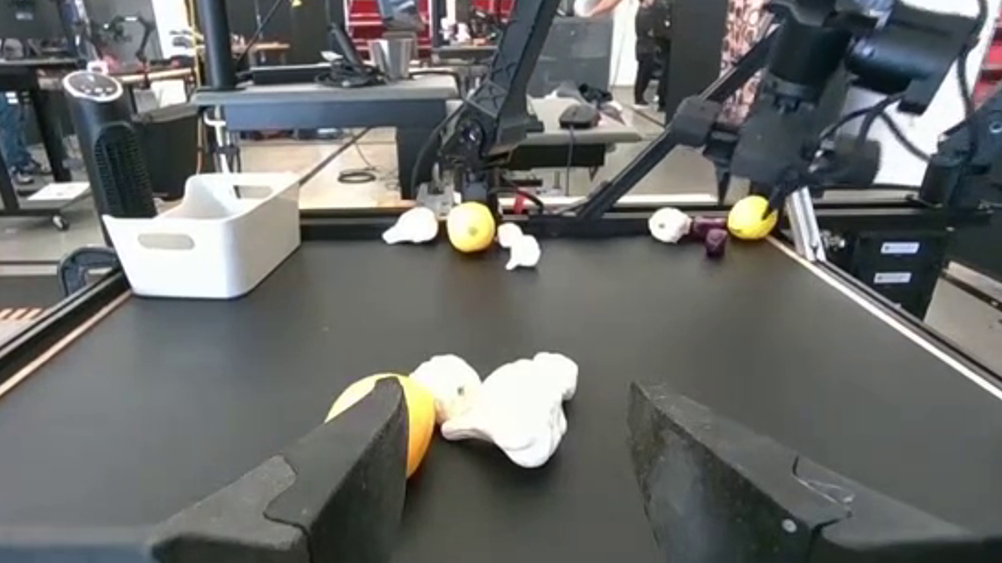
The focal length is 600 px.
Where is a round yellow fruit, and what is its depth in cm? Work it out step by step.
Location: (470, 222)
Edges: (470, 202), (470, 252)
Size in the image = 252 − 202 = 50 px
Physical size ≈ 5.7 cm
Distance from the camera = focal length × physical size ÷ size in the image = 600 × 5.7 ÷ 50 = 68.4 cm
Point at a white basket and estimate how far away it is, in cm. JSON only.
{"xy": [197, 252], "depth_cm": 58.2}
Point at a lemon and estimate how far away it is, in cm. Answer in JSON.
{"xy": [747, 224], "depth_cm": 70.3}
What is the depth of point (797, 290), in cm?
57.6
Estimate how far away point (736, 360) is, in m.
0.458
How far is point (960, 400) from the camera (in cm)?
40.2
